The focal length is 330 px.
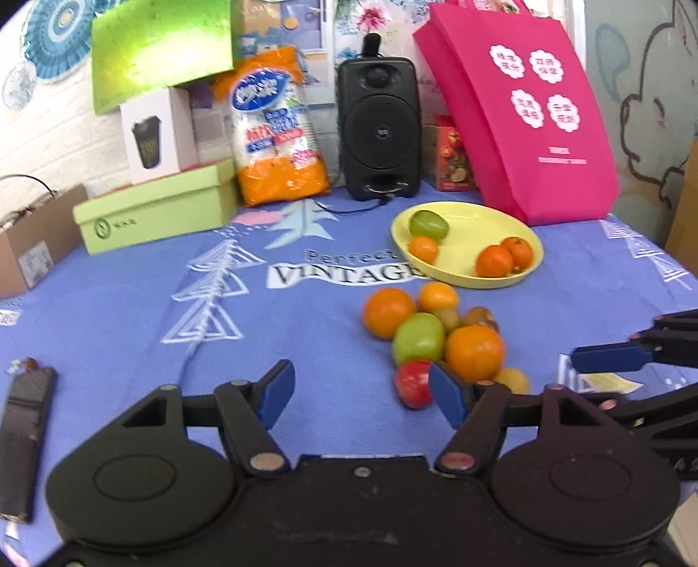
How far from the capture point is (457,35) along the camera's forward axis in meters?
0.39

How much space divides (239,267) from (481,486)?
0.35 meters

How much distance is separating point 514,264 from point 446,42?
0.38 metres

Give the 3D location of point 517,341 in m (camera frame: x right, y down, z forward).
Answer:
(0.130, 0.045, 0.247)

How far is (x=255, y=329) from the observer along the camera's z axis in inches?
10.63

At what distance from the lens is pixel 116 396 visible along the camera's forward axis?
19.8cm

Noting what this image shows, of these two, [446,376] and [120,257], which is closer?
[446,376]

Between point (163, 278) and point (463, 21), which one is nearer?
point (163, 278)

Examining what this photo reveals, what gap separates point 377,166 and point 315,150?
110mm

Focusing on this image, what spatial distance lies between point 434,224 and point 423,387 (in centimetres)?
22.9

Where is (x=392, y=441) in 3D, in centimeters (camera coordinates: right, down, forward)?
(1.9, 9.3, 18.3)

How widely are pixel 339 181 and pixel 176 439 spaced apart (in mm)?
571

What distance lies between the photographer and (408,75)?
16.31 inches

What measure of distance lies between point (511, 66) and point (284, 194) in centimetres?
44.9

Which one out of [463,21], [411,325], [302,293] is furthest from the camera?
[463,21]

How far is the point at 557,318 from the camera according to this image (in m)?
0.27

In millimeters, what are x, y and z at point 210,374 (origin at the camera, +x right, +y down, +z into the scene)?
(-116, 67, 227)

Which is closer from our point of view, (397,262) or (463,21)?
(397,262)

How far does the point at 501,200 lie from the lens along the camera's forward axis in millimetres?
414

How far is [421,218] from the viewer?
377mm

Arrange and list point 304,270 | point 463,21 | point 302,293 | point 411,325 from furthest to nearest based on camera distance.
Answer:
point 463,21 > point 304,270 > point 302,293 > point 411,325

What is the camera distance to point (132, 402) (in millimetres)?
193

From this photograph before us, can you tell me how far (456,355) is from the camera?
0.673ft
